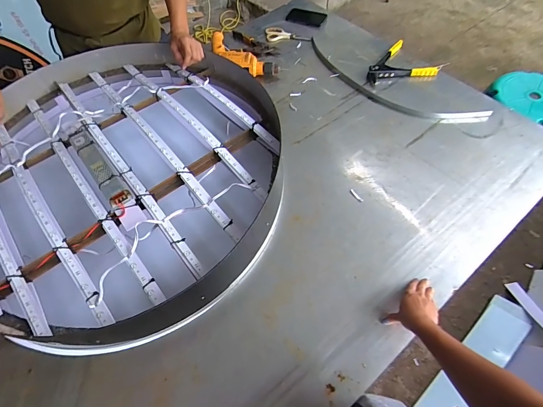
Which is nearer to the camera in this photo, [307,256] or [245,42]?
[307,256]

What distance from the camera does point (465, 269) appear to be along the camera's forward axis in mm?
751

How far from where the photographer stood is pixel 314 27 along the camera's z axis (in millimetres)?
1402

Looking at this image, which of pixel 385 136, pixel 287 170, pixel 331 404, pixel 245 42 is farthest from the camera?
pixel 245 42

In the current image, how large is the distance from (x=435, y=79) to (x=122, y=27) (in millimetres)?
1105

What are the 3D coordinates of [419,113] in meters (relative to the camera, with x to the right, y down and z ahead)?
(0.499, -0.302, 1.077)

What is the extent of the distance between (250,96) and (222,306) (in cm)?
62.9

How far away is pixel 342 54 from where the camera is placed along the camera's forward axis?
129.3cm

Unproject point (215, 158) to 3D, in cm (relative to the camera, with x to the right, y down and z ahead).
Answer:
(-15.1, -12.0, 86.4)

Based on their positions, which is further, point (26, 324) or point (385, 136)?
point (385, 136)

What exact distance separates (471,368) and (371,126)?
2.542ft

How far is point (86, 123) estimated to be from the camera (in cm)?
93.0

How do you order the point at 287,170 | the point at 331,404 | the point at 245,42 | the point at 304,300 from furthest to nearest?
the point at 245,42
the point at 287,170
the point at 304,300
the point at 331,404

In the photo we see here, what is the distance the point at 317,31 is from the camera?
1.386 m

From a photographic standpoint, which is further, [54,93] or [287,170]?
[54,93]

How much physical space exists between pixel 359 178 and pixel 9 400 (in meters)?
0.965

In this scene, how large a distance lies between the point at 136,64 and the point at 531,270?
1.903m

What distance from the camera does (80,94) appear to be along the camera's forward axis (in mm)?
1066

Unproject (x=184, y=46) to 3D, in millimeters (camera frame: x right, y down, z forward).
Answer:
(-263, -474, 964)

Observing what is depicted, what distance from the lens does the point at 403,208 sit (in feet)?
2.816

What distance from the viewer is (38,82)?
3.397 ft

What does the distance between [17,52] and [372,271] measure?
6.086ft

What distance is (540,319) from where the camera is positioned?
128.1cm
